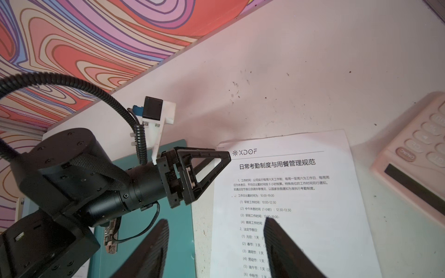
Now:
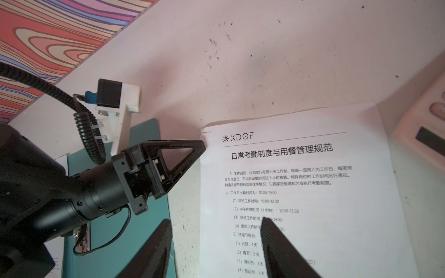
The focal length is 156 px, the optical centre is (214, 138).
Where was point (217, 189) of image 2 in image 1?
[227, 192]
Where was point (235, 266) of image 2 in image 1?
[241, 255]
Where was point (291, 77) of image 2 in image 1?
[286, 110]
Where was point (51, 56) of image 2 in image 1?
[97, 81]
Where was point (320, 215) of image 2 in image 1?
[306, 213]
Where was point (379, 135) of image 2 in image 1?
[348, 155]
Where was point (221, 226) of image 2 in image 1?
[230, 222]
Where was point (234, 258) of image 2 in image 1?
[240, 249]
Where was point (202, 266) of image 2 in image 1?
[213, 256]
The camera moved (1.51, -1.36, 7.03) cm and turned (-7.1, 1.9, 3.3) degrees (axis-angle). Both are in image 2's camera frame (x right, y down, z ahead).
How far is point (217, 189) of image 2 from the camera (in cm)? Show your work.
Same point in image 1: (227, 192)
Lens distortion: small
With the camera's turn undone = (227, 192) rotated by (7.1, -1.9, -3.3) degrees = (224, 170)
Parallax in y = 170 - 189 = -19 px
Pixels from centre = 170 - 138 = 32 px
Depth = (focal length × move down - pixels from centre × move ahead) / parallax = (156 × (-1.36) - 32 × 7.03) / (-19) = (-212.16 - 224.96) / (-19) = -437.12 / (-19) = 23.0 cm
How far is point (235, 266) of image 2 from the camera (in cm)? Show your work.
Same point in image 1: (241, 255)
Lens distortion: small, but non-square pixels can throw off triangulation
Estimated depth ≈ 20.0 cm
